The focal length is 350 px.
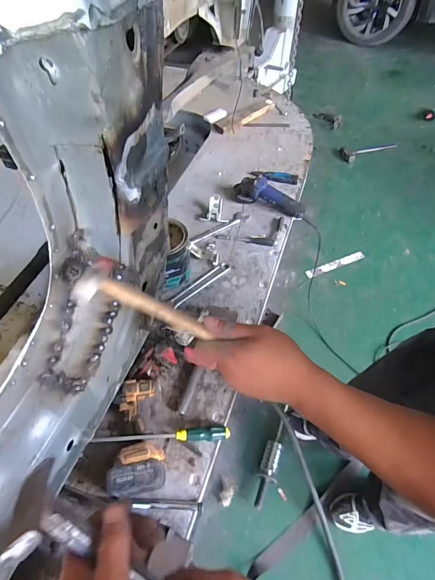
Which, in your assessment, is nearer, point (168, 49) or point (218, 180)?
point (168, 49)

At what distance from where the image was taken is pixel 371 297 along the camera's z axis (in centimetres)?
174.9

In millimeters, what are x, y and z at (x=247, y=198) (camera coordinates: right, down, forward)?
(118, -362, 1364)

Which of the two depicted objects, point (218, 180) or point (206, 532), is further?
point (218, 180)

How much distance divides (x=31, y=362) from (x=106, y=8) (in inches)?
14.79

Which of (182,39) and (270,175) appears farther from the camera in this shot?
(270,175)

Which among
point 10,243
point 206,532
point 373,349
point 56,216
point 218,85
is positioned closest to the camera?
point 56,216

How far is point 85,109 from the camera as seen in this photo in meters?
0.328

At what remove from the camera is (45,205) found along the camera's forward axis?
1.250 feet

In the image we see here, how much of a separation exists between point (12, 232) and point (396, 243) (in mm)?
1973

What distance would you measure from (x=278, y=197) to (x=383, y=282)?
0.879 meters

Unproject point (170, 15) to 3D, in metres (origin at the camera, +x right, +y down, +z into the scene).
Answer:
(-0.130, -0.764, 0.962)

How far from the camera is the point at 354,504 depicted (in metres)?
1.172

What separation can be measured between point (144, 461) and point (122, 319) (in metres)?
0.410

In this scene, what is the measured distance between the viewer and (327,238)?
200.7cm

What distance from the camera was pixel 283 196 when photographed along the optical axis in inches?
51.78

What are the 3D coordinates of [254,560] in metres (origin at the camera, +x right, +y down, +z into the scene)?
(0.116, 0.861, 1.102)

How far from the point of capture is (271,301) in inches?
67.98

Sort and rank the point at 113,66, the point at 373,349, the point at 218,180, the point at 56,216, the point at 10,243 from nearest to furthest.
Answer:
the point at 113,66, the point at 56,216, the point at 10,243, the point at 218,180, the point at 373,349

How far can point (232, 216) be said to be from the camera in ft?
4.357

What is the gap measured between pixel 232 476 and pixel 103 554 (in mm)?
1117

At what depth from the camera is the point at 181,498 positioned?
76.8 centimetres

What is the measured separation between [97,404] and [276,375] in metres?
0.272
